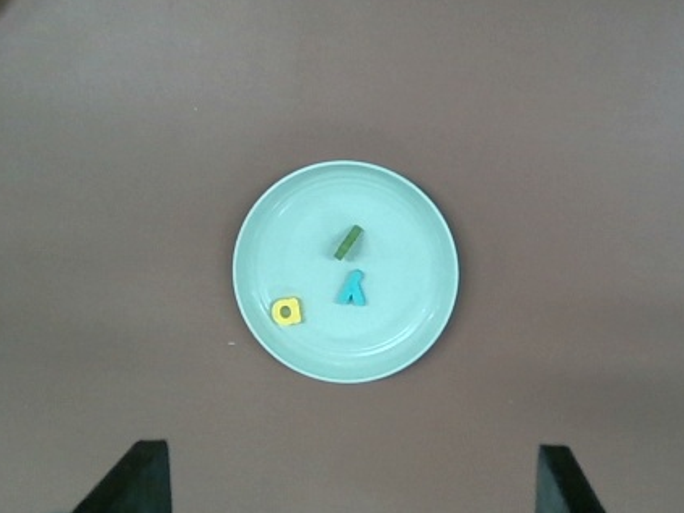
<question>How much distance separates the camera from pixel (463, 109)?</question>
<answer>53.7 cm</answer>
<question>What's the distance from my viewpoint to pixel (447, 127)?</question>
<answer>54.1 cm</answer>
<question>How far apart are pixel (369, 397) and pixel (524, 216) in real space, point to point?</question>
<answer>22.2 cm</answer>
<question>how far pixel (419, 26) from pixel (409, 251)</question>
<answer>19.7 cm</answer>
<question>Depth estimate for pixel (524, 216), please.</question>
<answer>54.7 cm</answer>
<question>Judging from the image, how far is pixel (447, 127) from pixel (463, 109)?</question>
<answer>2.1 cm</answer>
